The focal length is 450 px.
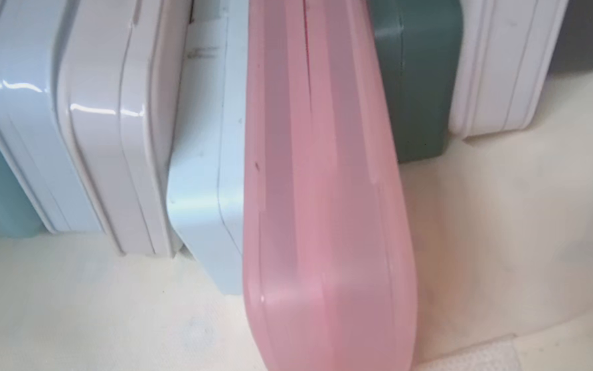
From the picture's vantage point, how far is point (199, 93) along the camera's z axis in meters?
0.15

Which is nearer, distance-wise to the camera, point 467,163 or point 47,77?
point 47,77

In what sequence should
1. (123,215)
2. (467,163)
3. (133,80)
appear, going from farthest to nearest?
(467,163) → (123,215) → (133,80)

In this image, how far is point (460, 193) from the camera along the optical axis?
0.18 meters

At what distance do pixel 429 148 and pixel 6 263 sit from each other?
18.9 centimetres

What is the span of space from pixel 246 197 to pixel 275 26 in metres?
0.06

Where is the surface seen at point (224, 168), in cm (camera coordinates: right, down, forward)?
(-2.2, -0.4, 13.4)

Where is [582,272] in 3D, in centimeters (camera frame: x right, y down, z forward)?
(10.2, 2.9, 15.9)

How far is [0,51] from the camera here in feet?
0.45

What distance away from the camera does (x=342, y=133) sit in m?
0.13

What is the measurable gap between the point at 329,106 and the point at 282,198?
0.101 feet

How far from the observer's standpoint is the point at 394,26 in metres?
0.14

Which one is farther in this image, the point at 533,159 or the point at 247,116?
the point at 533,159

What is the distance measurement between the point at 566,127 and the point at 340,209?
0.409ft

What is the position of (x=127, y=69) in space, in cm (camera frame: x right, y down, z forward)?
(-5.0, -3.1, 13.2)

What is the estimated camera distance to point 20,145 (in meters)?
0.14

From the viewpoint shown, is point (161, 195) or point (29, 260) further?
point (29, 260)

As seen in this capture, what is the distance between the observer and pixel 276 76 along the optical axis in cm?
14.2

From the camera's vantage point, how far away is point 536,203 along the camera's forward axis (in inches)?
6.77

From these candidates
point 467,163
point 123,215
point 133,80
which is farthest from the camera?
point 467,163

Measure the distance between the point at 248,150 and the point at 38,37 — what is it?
7.4cm

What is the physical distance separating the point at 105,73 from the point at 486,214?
14.2 cm

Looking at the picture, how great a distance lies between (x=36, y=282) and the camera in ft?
0.62
